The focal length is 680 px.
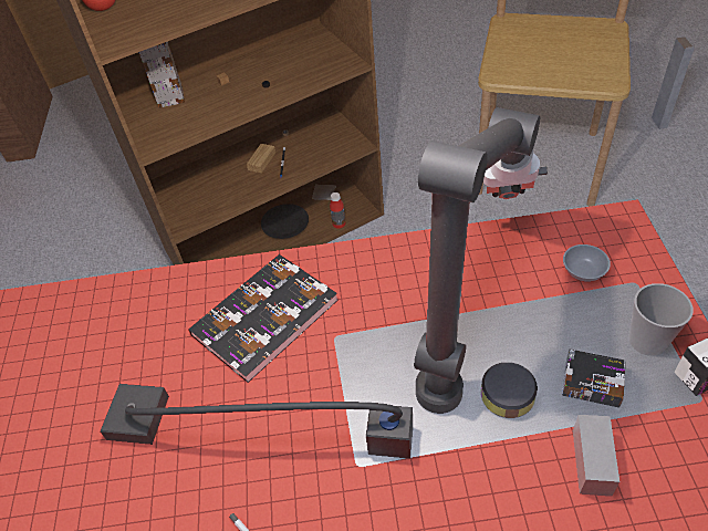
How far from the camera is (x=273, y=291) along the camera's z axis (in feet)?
4.04

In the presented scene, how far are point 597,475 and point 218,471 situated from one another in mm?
552

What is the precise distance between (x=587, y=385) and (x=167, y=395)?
0.67m

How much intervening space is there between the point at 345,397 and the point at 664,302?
1.761 feet

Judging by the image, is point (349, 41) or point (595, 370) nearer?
point (595, 370)

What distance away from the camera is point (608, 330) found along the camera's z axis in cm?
114.6

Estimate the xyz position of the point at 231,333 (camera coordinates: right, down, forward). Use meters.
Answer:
(-0.212, 0.118, 1.178)

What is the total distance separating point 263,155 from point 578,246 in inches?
45.39

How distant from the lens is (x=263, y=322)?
118.8cm

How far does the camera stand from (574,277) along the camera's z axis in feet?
3.94

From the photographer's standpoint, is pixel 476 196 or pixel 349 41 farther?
pixel 349 41

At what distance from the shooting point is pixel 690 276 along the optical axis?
2.09 m

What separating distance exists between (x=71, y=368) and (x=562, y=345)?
33.12 inches

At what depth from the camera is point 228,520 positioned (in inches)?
38.84

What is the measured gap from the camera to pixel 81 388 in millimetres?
1153

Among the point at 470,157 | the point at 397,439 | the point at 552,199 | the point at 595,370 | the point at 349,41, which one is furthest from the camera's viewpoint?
the point at 552,199

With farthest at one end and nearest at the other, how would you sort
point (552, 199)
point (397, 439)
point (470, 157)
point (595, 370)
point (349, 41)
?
point (552, 199) → point (349, 41) → point (595, 370) → point (397, 439) → point (470, 157)

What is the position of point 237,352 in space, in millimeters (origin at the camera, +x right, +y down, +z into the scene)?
(-198, 147, 1152)

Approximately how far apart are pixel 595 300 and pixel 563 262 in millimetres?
85

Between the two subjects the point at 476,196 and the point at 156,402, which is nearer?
the point at 476,196

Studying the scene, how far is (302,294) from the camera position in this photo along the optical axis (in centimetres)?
122.1

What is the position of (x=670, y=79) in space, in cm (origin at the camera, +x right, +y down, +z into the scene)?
(111.8, -65.7, 239.7)

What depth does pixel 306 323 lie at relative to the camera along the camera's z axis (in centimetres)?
119.0
